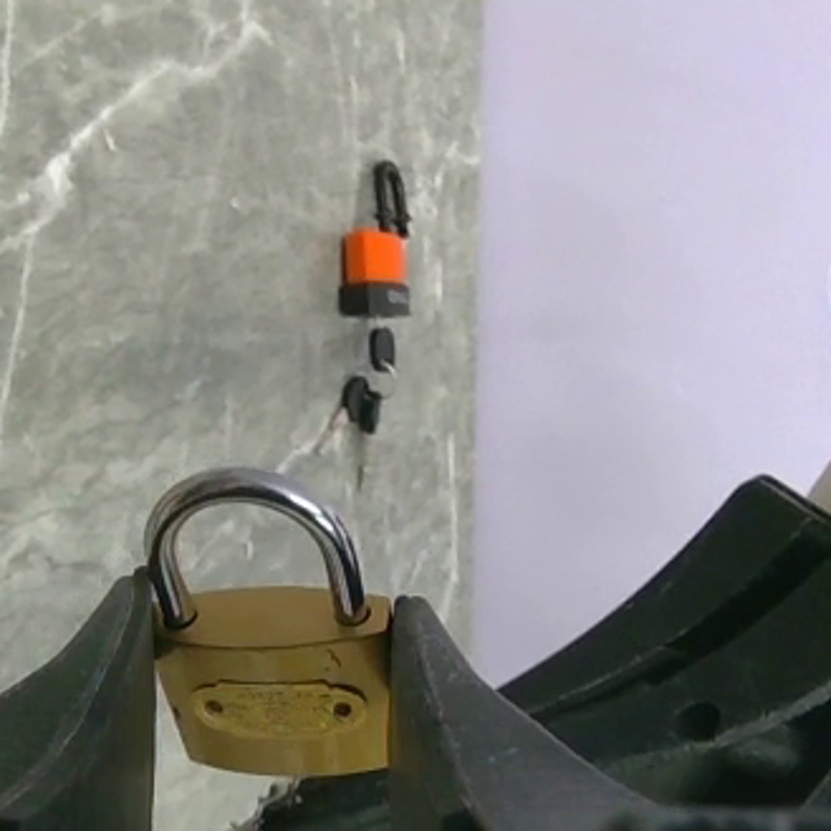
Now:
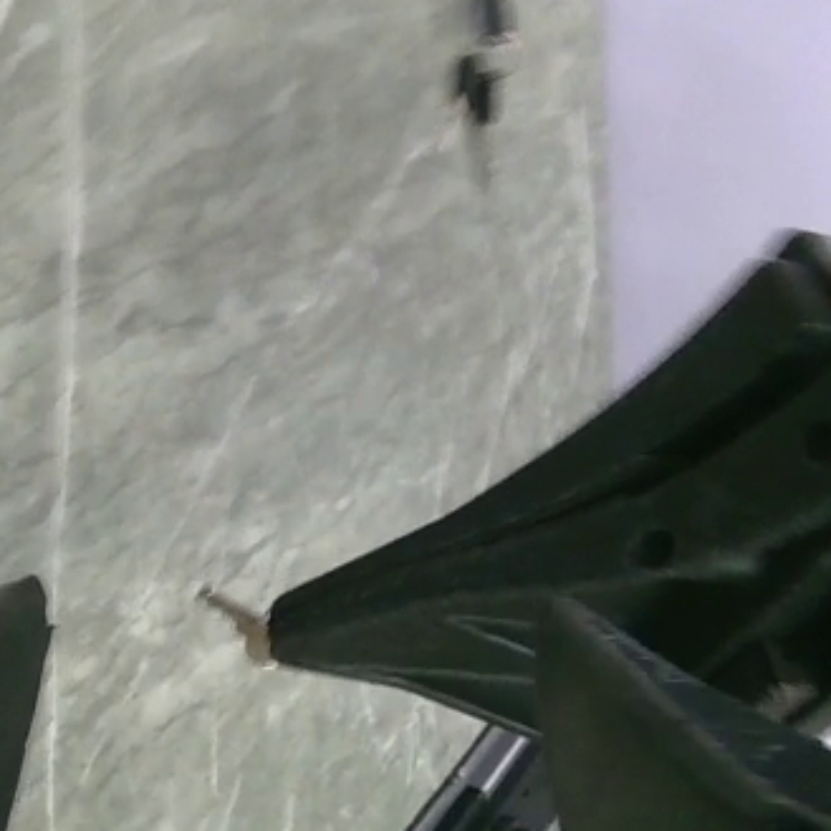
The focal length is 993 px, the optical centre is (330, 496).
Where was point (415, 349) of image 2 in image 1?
hidden
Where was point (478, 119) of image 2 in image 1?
[358, 430]
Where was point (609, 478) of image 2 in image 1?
moved
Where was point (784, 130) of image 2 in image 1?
[621, 473]
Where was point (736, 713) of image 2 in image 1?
on the gripper
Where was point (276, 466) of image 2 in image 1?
hidden
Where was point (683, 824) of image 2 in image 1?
on the gripper
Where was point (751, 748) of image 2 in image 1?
on the gripper
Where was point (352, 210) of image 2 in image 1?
hidden
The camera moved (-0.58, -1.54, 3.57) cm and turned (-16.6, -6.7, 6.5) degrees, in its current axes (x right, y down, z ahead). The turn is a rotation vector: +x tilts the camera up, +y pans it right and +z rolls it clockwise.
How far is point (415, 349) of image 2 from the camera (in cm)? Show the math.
Match in image 1: hidden, so can't triangulate
Depth by eye ~ 44.9 cm
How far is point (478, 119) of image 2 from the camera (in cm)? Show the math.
Match in image 1: (358, 430)
Lens distortion: small
Without the rotation = (358, 430) rotated by (16.6, 6.7, -6.5) degrees = (456, 115)
Parallax in x = 456 - 478 = -22 px
Pixels from centre = 456 - 330 = 126 px
Depth = (focal length * move right - pixels from centre * move ahead) / parallax = (993 * (-0.58) - 126 * 3.57) / (-22) = (-575.94 - 449.82) / (-22) = -1025.76 / (-22) = 46.6 cm
